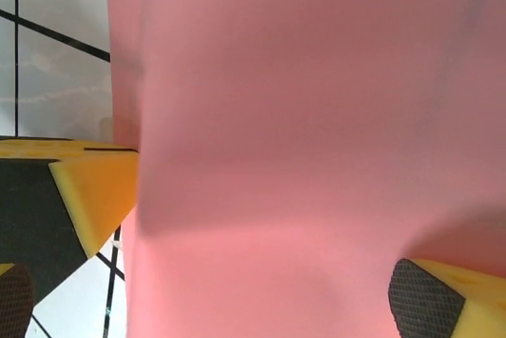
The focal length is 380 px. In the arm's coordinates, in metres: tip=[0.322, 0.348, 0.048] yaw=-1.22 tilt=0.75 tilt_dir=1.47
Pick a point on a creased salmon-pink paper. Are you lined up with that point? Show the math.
Creased salmon-pink paper: pixel (321, 50)
Going straight down, the gripper lands at: (281, 235)
Gap right in the image ≈ 0.013 m
Gap up in the image ≈ 0.056 m
Image right, in the arm's axes = (cos(yaw), sin(yaw)) = (cos(-1.22), sin(-1.22)) = (0.344, -0.939)
Image up, in the arm's axes = (-sin(yaw), cos(yaw)) = (0.939, 0.344)
Move = gap right × image right + gap up × image up = 0.013 × (0.344, -0.939) + 0.056 × (0.939, 0.344) = (0.057, 0.007) m
Goal = tip + move = (0.322, 0.348) + (0.057, 0.007) = (0.379, 0.355) m
Length of the move = √(0.057² + 0.007²) = 0.057 m
Lined up (within 0.02 m)? 0.057 ≥ 0.02, so no
